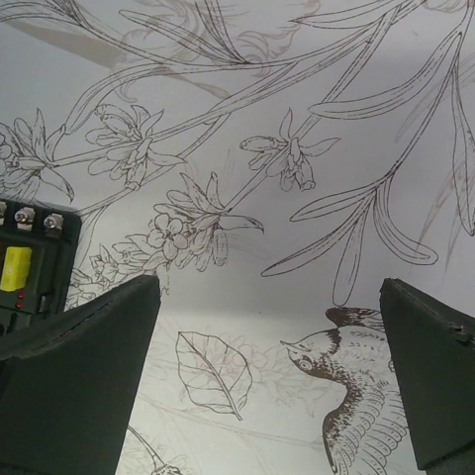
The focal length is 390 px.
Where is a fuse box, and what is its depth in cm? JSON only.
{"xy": [16, 247], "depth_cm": 17.1}
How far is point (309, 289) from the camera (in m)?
0.18
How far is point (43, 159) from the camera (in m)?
0.20
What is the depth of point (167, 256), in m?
0.19
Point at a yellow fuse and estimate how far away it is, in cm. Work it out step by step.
Pixel: (16, 271)
Endpoints: (12, 290), (20, 247)
Apparent size = sqrt((20 - 12)^2 + (290 - 247)^2) = 44 px
Actual size: about 1.9 cm
Distance from the camera = focal length * actual size / apparent size = 390 * 1.9 / 44 = 16.8 cm
